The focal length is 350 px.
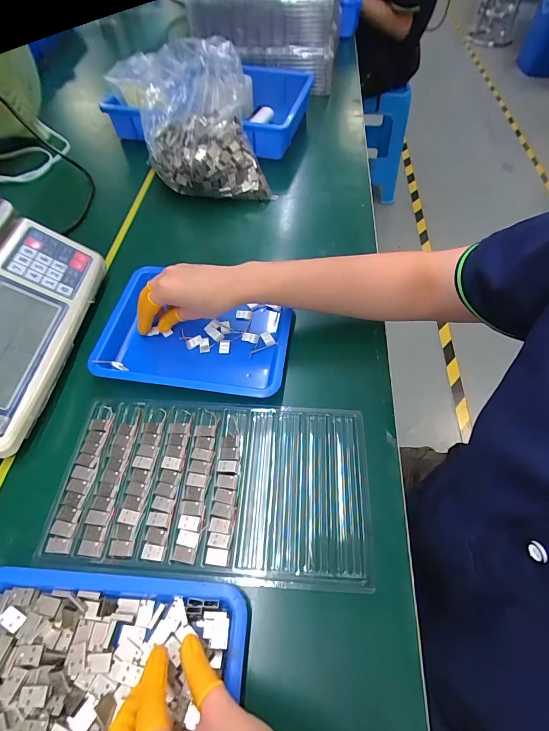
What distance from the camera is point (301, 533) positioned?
31.7 cm

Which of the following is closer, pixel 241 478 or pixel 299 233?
pixel 241 478

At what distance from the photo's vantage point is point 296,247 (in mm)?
659

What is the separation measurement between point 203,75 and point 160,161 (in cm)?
15.4

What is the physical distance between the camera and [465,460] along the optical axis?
269mm

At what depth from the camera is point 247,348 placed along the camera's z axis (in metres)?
0.426

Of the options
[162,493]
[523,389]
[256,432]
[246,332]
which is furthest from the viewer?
[246,332]

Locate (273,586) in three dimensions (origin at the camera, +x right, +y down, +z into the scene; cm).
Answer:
(-0.1, 18.7, 29.8)

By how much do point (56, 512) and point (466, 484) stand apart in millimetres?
350

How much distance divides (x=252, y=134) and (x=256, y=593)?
0.692 m

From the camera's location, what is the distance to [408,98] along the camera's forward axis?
1.499m

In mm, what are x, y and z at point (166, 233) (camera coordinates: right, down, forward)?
(-198, -243, 644)

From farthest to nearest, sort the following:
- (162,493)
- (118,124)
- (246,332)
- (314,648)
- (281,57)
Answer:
(281,57)
(118,124)
(246,332)
(162,493)
(314,648)

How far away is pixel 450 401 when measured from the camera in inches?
51.44

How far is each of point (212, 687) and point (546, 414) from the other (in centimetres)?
27.0

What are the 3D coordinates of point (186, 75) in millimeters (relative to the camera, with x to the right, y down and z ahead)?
(-141, -468, 567)

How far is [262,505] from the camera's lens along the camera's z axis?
33.3 cm

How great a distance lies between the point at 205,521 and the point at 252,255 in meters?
0.506

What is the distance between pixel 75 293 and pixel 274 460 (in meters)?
0.315

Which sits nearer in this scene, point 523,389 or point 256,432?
point 523,389

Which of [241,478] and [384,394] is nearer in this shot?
[241,478]

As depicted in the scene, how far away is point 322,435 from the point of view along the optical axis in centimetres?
36.6

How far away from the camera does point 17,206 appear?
2.340 ft
